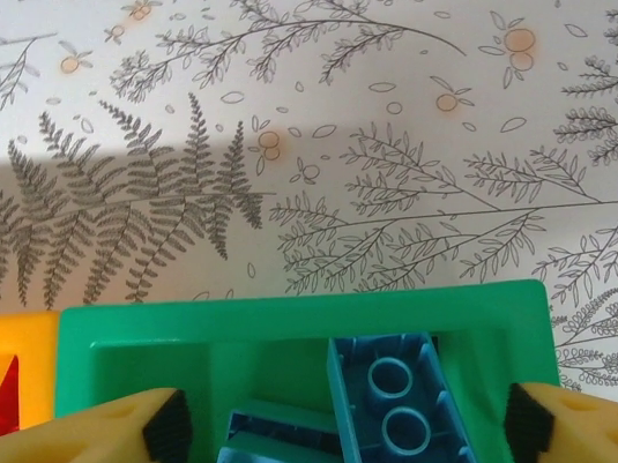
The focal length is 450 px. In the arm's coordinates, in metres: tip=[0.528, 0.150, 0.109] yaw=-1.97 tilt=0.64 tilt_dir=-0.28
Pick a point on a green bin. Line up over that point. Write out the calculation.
Green bin: pixel (305, 322)
Going straight down, the gripper lands at: (359, 383)
Offset right in the image ≈ -0.011 m
Offset up in the image ≈ 0.017 m
Image right, in the arm's axes = (cos(yaw), sin(yaw)) = (cos(-1.97), sin(-1.97)) = (-0.389, -0.921)
Image up, in the arm's axes = (-sin(yaw), cos(yaw)) = (0.921, -0.389)
Move = offset right × image right + offset up × image up = -0.011 × (-0.389, -0.921) + 0.017 × (0.921, -0.389) = (0.020, 0.004) m
Goal = tip + move = (0.528, 0.150) + (0.020, 0.004) = (0.548, 0.154) m
Distance to move = √(0.020² + 0.004²) = 0.02040 m
Already lined up (within 0.02 m)? 0.02040 ≥ 0.02, so no
